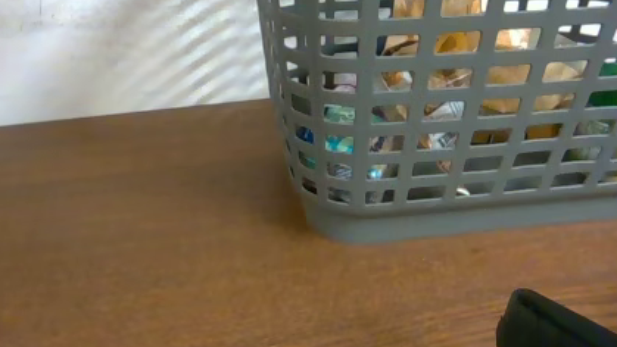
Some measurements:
The camera depth at the white wall located at (11, 5) is 0.494 m.
From where the picture was taken, the point at (239, 147) is about 0.516 m away.
Weighing the point at (170, 175) against the container located at (480, 63) for camera distance, the nearer is the container located at (480, 63).
The actual distance between the white wall located at (11, 5) and the container located at (480, 63) is close to 0.494 m.
Measured from the camera, the point at (457, 205) is 0.371 m away.
The camera depth at the point at (496, 281) is 0.354 m.
